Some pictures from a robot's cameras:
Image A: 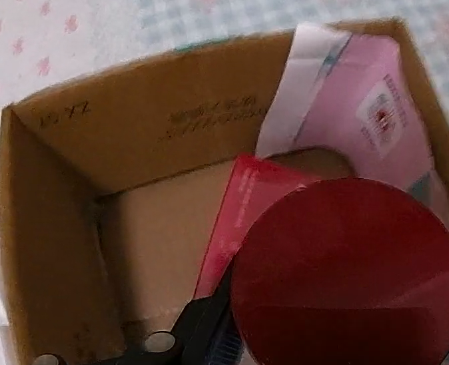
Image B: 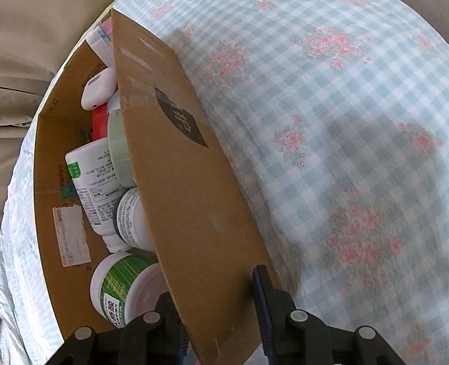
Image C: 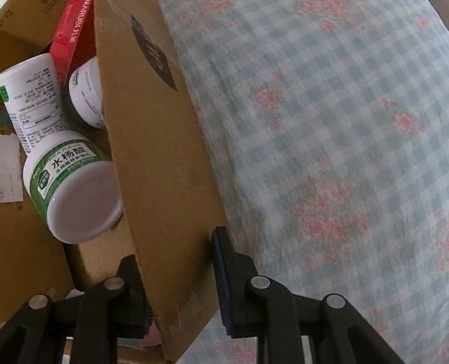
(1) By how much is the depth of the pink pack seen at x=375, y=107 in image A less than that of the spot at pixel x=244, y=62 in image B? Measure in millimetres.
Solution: 34 millimeters
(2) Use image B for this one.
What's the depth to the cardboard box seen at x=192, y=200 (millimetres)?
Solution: 127 millimeters
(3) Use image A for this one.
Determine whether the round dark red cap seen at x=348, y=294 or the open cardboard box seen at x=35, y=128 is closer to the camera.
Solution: The round dark red cap
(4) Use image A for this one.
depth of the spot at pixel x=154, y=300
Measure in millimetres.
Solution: 227 millimeters
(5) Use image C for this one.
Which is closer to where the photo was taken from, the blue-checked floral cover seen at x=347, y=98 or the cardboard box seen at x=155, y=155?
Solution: The cardboard box
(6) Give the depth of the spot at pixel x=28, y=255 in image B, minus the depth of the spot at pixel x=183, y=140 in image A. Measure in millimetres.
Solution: 308 millimeters
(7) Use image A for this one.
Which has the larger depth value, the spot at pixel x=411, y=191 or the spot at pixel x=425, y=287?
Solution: The spot at pixel x=411, y=191
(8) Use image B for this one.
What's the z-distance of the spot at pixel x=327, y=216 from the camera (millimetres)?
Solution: 152 millimeters
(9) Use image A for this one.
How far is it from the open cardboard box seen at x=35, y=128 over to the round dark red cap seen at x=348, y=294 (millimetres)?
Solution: 150 millimeters
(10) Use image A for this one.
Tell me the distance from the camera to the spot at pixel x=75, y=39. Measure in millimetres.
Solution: 293 millimeters
